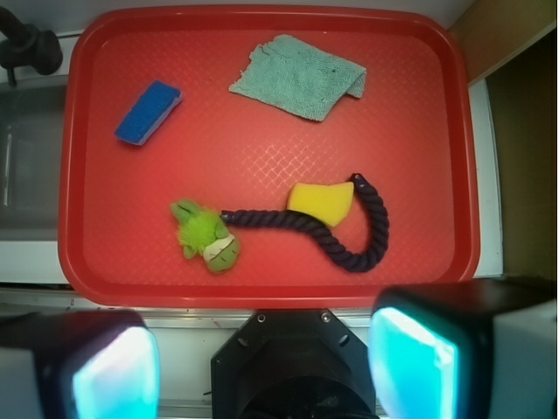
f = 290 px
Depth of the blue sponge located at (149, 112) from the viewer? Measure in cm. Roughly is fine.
27cm

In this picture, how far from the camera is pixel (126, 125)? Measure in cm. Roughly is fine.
27cm

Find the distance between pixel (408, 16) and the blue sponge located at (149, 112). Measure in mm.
288mm

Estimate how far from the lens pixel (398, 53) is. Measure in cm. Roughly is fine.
30cm

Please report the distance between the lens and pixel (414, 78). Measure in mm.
296mm

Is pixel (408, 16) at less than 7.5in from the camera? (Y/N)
N

